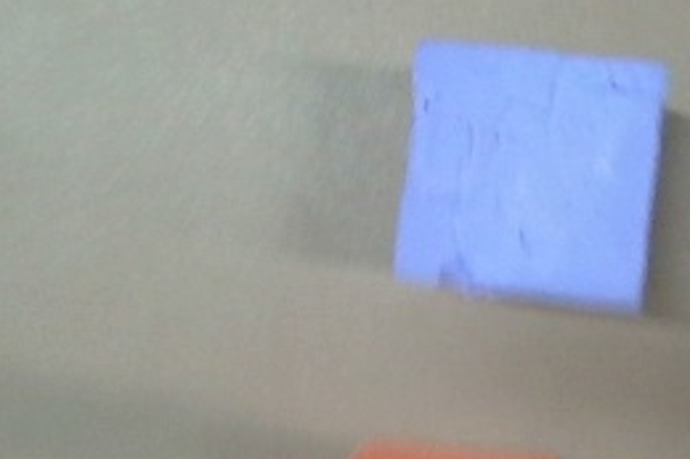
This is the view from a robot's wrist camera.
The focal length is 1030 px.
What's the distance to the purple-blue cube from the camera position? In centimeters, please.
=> ~25.0 centimetres
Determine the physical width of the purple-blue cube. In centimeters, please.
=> ~6.0 centimetres
